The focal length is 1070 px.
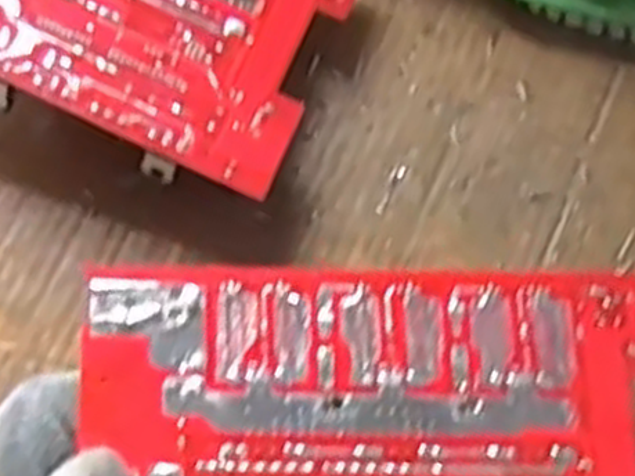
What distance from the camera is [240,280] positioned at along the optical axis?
37.3 cm

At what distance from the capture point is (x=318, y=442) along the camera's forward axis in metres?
0.358

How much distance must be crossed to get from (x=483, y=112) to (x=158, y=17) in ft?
0.459

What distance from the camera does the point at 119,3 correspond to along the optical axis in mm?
404

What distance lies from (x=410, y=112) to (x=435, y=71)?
22mm

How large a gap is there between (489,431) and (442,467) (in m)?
0.020

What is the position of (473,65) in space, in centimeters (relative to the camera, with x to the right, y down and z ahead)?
(6.3, -7.2, 45.7)

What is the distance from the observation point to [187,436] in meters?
0.352

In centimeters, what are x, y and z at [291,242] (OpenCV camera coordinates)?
(-1.2, 0.2, 42.3)

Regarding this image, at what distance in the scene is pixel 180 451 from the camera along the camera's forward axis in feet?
1.148

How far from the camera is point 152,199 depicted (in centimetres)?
41.6

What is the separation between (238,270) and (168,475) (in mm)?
75

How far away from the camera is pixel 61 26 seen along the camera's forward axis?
15.46 inches

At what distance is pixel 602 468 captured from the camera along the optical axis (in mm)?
366

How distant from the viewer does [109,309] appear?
35.9cm

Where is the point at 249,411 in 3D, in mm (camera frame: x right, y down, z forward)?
(-24, 58, 358)
